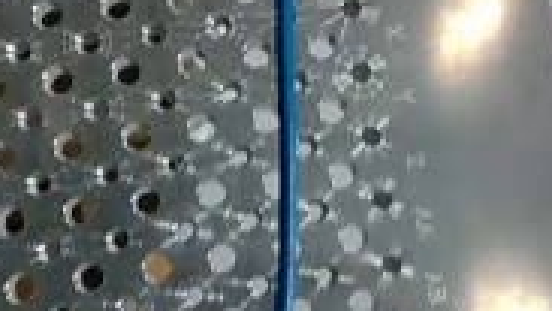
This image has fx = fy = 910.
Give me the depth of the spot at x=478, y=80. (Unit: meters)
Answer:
0.282 m.
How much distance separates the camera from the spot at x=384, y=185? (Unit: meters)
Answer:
0.275 m.
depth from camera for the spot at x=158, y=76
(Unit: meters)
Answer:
0.277 m.
